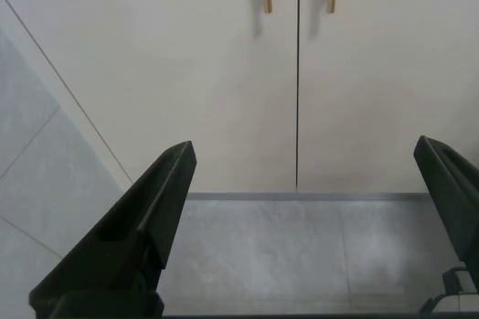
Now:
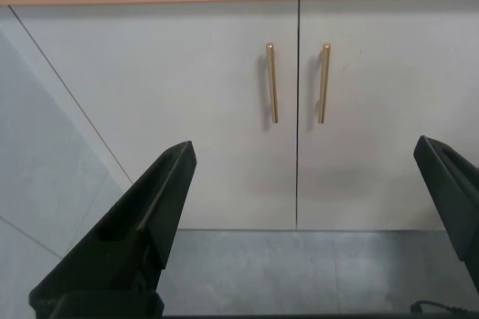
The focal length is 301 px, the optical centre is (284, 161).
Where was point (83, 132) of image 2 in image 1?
[17, 39]
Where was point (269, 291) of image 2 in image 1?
[264, 266]
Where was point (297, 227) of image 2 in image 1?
[298, 190]
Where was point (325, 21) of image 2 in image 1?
out of view
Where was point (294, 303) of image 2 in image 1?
[295, 279]
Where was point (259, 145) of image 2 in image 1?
[248, 63]
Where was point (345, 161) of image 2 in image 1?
[359, 89]
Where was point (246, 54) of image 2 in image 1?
out of view
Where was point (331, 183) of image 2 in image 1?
[339, 124]
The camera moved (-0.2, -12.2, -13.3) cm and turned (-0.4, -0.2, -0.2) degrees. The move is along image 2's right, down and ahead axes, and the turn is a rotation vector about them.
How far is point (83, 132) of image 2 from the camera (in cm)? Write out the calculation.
Same point in image 1: (17, 39)
Lens distortion: small
Without the rotation = (17, 39) rotated by (0.4, 0.2, 0.2) degrees = (19, 36)
Parallax in y = 36 − 132 = -96 px
Pixels from centre = 36 − 161 = -125 px
Depth = (focal length × move down − pixels from centre × move ahead) / parallax = (301 × (-12.2) − (-125) × (-13.3)) / (-96) = (-3672.2 − 1662.5) / (-96) = -5334.7 / (-96) = 55.6 cm
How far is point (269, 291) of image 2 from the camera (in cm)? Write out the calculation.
Same point in image 1: (264, 266)
Lens distortion: small
Without the rotation = (264, 266) rotated by (0.4, 0.2, 0.2) degrees = (265, 264)
Parallax in y = 264 − 291 = -27 px
Pixels from centre = 264 − 161 = 103 px
Depth = (focal length × move down − pixels from centre × move ahead) / parallax = (301 × (-12.2) − 103 × (-13.3)) / (-27) = (-3672.2 − (-1369.9)) / (-27) = -2302.3 / (-27) = 85.3 cm
